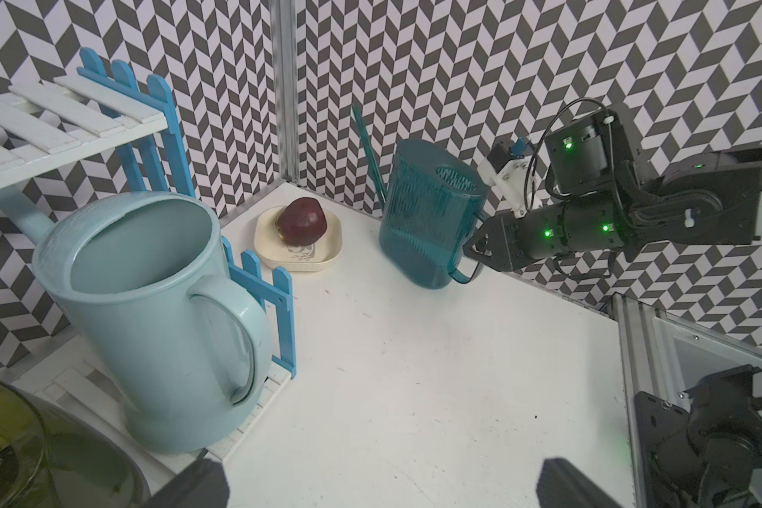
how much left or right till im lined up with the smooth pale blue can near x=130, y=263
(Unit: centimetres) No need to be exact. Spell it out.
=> Left: sixteen centimetres.
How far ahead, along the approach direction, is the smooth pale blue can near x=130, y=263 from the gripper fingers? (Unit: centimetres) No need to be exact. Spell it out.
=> Sixteen centimetres.
